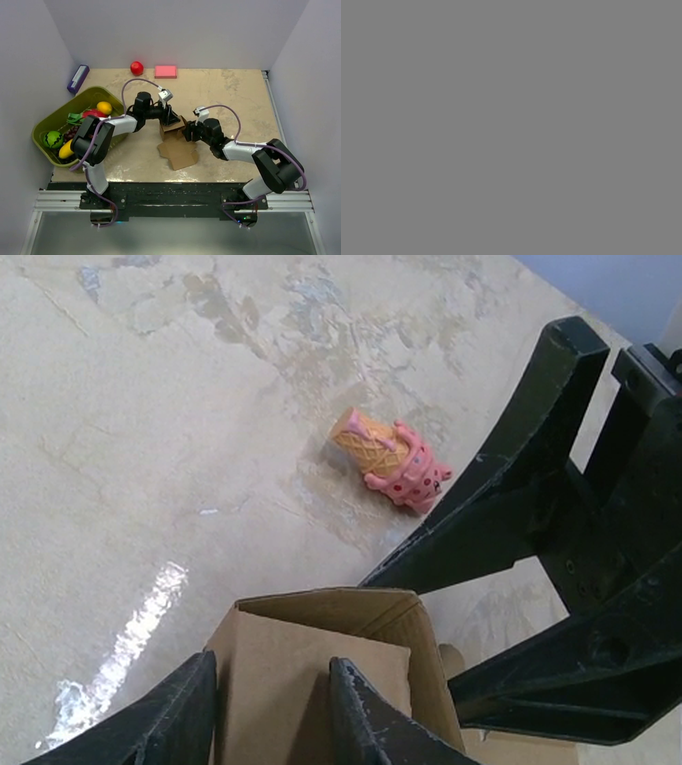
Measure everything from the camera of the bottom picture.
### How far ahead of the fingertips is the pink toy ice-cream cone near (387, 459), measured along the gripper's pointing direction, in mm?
Looks like 163 millimeters.

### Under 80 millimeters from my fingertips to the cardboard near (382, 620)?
Yes

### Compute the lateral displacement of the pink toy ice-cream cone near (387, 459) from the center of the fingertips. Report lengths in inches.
2.2 inches to the right, more or less.

